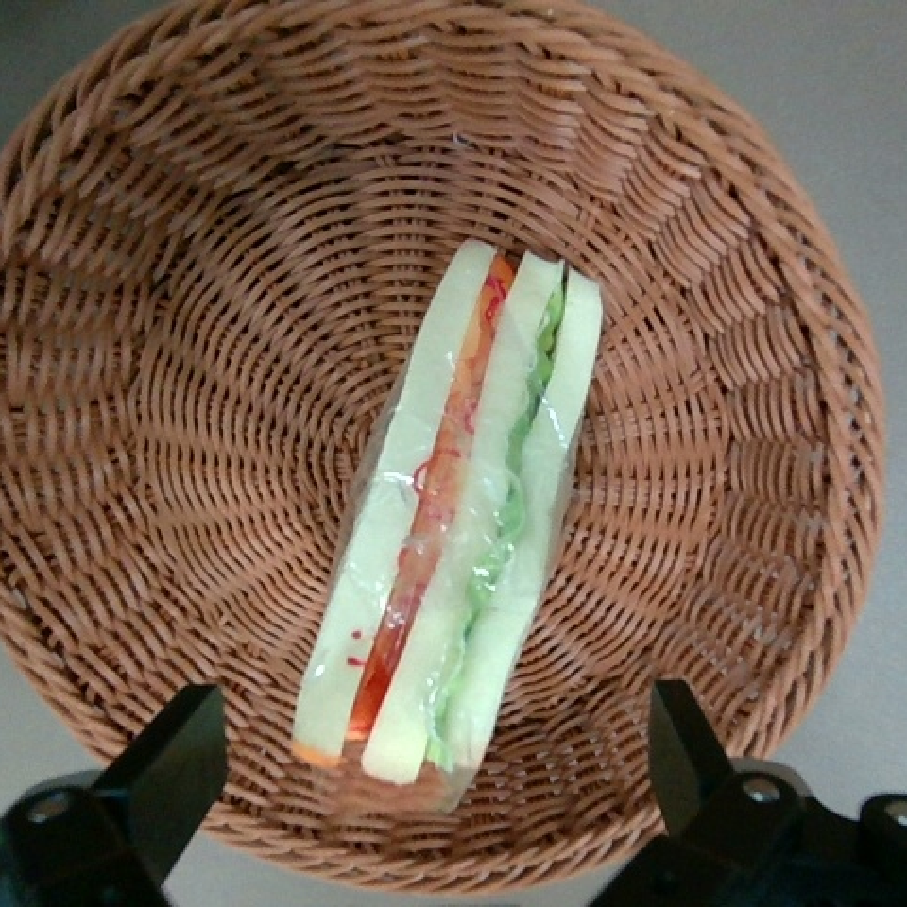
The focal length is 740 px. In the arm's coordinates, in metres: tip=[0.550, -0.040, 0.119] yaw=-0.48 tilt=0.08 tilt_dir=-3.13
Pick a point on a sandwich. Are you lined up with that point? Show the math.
Sandwich: pixel (454, 577)
Going straight down, the gripper lands at: (487, 691)
Gap right in the image: about -0.009 m
Gap up in the image: about 0.024 m
Image right, in the arm's axes = (cos(yaw), sin(yaw)) = (cos(-0.48), sin(-0.48)) = (0.887, -0.462)
Image up, in the arm's axes = (-sin(yaw), cos(yaw)) = (0.462, 0.887)
Move = gap right * image right + gap up * image up = -0.009 * (0.887, -0.462) + 0.024 * (0.462, 0.887) = (0.003, 0.025) m
Goal = tip + move = (0.550, -0.040) + (0.003, 0.025) = (0.553, -0.015) m
Distance to move = sqrt(0.003^2 + 0.025^2) = 0.025 m
Lined up (within 0.02 m)? 0.025 >= 0.02, so no
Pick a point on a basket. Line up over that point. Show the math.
Basket: pixel (157, 435)
Going straight down, the gripper lands at: (487, 691)
Gap right in the image: about -0.136 m
Gap up in the image: about 0.042 m
Image right, in the arm's axes = (cos(yaw), sin(yaw)) = (cos(-0.48), sin(-0.48)) = (0.887, -0.462)
Image up, in the arm's axes = (-sin(yaw), cos(yaw)) = (0.462, 0.887)
Move = gap right * image right + gap up * image up = -0.136 * (0.887, -0.462) + 0.042 * (0.462, 0.887) = (-0.101, 0.100) m
Goal = tip + move = (0.550, -0.040) + (-0.101, 0.100) = (0.449, 0.060) m
Distance to move = sqrt((-0.101)^2 + 0.100^2) = 0.142 m
Lined up already (within 0.02 m)? 0.142 >= 0.02, so no
